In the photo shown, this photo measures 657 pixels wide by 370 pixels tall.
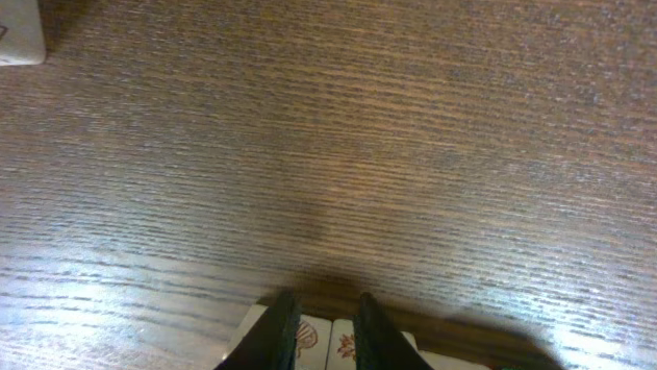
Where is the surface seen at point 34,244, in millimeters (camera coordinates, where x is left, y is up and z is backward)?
(118, -24, -133)

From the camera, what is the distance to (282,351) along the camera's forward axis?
0.231 ft

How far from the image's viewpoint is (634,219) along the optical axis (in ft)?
0.360

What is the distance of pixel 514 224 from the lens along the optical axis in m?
0.114

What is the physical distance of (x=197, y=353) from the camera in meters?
0.134

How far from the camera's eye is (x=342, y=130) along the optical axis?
114 mm

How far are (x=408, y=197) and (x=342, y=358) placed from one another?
0.057 metres

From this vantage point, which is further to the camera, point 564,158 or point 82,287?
point 82,287

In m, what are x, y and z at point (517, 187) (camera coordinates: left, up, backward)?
(-0.063, -0.001, -0.112)

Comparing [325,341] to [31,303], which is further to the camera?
[31,303]

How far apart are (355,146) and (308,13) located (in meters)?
0.046

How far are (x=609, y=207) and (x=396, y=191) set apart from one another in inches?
2.71

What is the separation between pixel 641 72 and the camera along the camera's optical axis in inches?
4.06

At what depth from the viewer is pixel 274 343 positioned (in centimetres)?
6.4

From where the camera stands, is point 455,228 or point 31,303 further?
point 31,303

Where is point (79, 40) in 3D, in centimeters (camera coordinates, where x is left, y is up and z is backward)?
(8.8, 5.1, -11.7)

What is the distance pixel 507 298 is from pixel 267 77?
0.113 meters

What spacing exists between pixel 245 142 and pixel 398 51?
0.059 metres

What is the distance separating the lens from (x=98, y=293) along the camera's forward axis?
0.134m

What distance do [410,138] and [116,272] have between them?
12.3cm

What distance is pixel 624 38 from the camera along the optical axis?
10.2 cm
